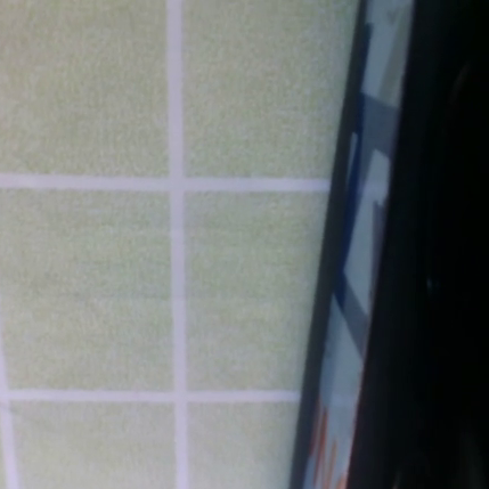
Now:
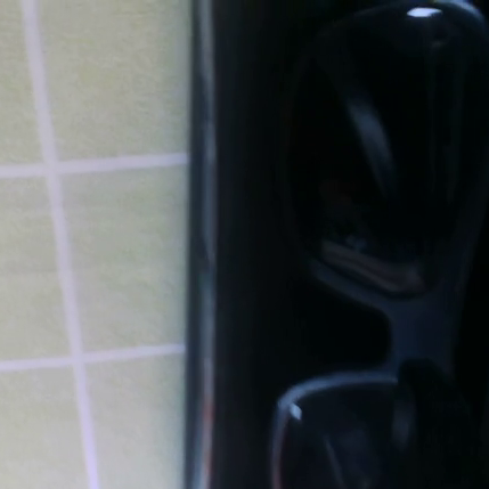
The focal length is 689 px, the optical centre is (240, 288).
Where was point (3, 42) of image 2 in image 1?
[140, 39]
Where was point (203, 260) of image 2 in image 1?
[335, 301]
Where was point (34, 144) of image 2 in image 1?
[161, 155]
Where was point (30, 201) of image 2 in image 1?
[149, 218]
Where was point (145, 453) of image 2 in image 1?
out of view
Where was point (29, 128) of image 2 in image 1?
[157, 137]
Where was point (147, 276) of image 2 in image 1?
[267, 312]
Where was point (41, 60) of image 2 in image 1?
[179, 62]
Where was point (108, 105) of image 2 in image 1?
[248, 117]
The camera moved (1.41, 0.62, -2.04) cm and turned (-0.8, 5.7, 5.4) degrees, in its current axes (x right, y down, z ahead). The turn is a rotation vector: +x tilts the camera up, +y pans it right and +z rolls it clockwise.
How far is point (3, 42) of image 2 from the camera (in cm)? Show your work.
In image 1: (140, 39)
Lens distortion: small
Without the rotation = (140, 39) rotated by (0.8, -5.7, -5.4) degrees = (44, 37)
Parallax in x = 44 - 3 = 41 px
Pixels from centre = 44 - 240 = -196 px
Depth = (focal length * move right - pixels from centre * move ahead) / parallax = (689 * 1.41 - (-196) * (-2.04)) / 41 = (971.49 - 399.84) / 41 = 571.65 / 41 = 13.9 cm
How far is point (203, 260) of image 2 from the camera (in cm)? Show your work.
In image 1: (335, 301)
Lens distortion: small
Without the rotation = (335, 301) rotated by (0.8, -5.7, -5.4) degrees = (266, 286)
Parallax in x = 266 - 203 = 63 px
Pixels from centre = 266 - 240 = 26 px
Depth = (focal length * move right - pixels from centre * move ahead) / parallax = (689 * 1.41 - 26 * (-2.04)) / 63 = (971.49 - (-53.04)) / 63 = 1024.53 / 63 = 16.3 cm
